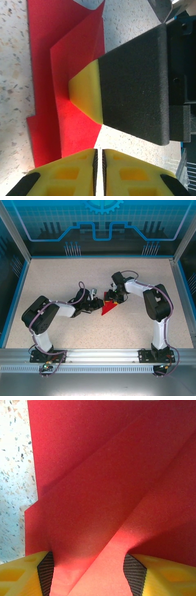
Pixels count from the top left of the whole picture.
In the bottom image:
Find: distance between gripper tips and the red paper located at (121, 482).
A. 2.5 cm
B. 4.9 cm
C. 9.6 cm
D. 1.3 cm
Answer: B.
